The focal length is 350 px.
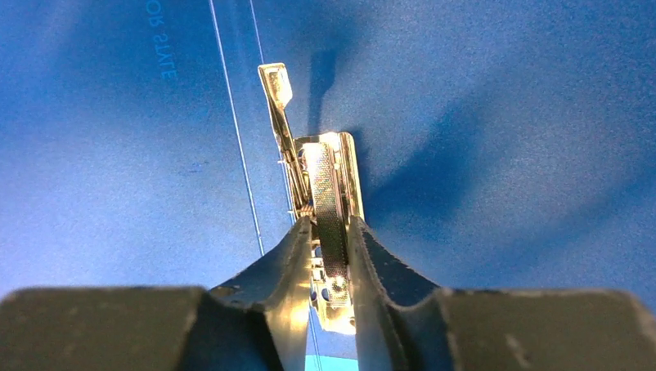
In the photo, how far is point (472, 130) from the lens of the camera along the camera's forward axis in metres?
0.14

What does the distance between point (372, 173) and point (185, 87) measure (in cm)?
9.6

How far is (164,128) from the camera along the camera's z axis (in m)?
0.17

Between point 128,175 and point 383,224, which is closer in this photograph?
point 383,224

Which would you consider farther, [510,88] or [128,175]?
[128,175]

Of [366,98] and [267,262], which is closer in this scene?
[267,262]

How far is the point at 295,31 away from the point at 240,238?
0.10 metres

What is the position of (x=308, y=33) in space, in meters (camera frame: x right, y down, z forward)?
(-0.008, -0.064, 0.148)

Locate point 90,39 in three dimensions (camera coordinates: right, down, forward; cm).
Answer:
(-11.4, -7.0, 16.9)

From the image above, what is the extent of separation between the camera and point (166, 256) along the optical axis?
0.19 metres

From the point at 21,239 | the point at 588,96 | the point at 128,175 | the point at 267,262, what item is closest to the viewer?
the point at 267,262

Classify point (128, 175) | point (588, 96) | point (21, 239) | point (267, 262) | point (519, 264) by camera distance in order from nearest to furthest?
point (267, 262), point (588, 96), point (519, 264), point (128, 175), point (21, 239)

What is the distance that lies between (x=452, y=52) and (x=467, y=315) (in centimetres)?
13.1

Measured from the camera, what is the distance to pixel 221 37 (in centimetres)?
15.6

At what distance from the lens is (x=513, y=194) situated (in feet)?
0.49

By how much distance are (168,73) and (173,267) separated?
0.10m

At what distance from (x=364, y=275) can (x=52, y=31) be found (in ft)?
0.63

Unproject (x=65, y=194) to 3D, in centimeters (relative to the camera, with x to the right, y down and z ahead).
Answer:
(-14.6, 0.5, 19.7)

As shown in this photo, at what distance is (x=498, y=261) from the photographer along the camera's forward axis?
0.16 m

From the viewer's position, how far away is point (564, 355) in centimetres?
2.9

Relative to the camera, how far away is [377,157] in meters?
0.16

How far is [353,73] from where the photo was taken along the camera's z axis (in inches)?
5.86

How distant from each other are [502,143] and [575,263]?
0.06m
